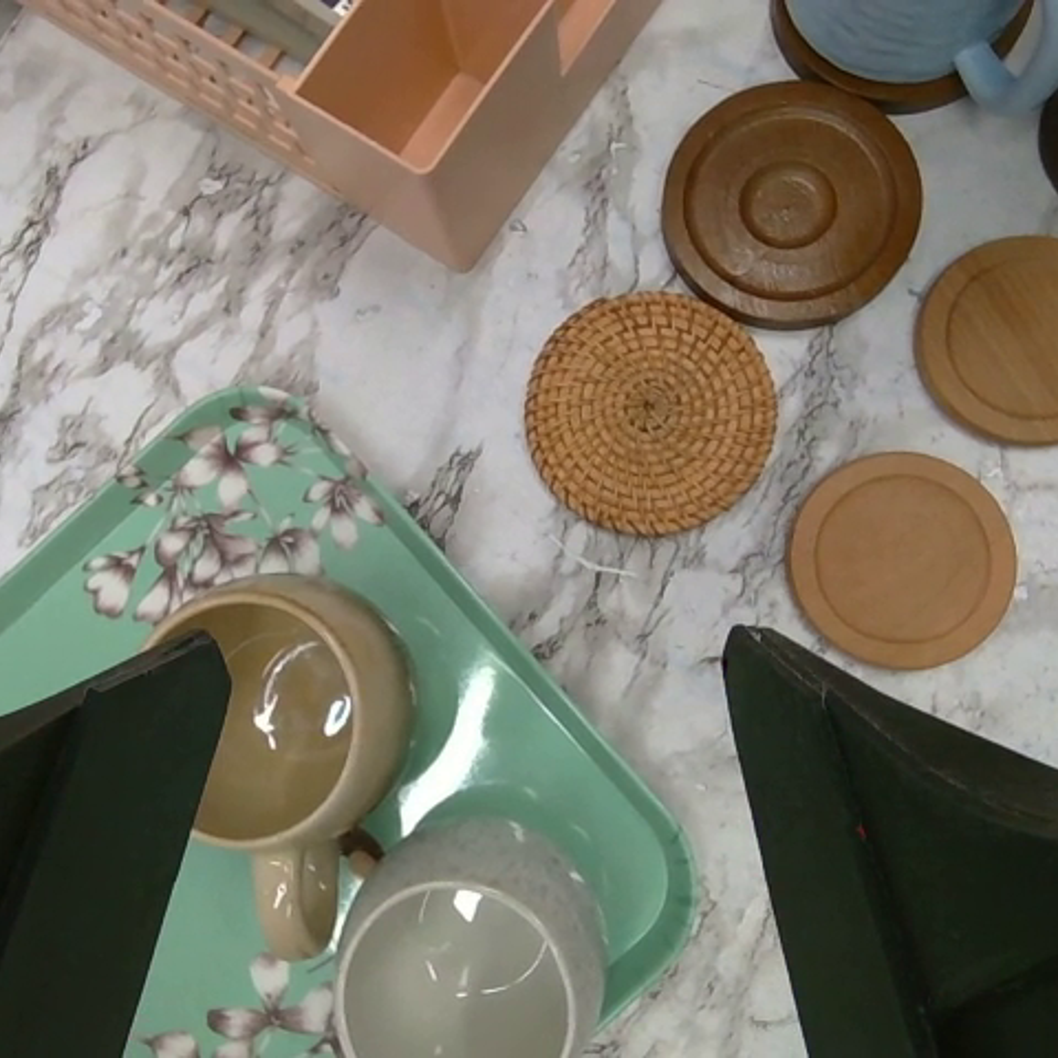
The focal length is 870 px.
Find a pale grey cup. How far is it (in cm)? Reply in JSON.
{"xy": [470, 942], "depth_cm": 34.9}
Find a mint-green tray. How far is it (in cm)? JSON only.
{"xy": [250, 486], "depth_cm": 38.8}
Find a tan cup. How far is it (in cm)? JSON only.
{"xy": [314, 743], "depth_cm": 36.1}
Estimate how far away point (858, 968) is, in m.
0.096
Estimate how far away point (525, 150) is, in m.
0.367
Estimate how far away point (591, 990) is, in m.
0.282
